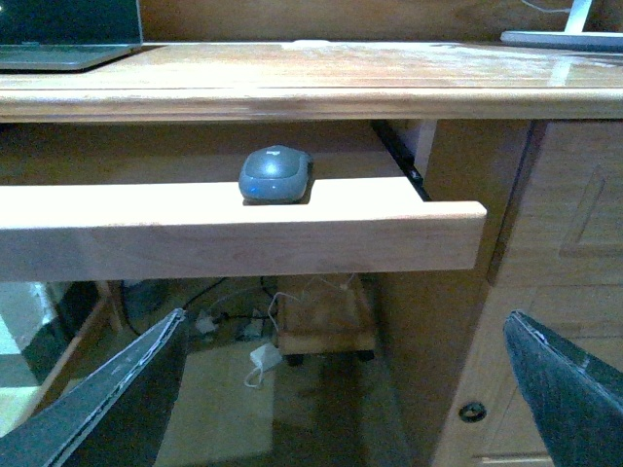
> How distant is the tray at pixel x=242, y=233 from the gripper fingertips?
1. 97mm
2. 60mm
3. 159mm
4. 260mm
3
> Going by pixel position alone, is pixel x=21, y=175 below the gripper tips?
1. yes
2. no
2
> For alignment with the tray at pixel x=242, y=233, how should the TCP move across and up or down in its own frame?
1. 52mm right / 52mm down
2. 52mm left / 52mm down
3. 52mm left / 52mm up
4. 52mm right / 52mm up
2
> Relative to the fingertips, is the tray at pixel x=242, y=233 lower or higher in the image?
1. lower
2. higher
2
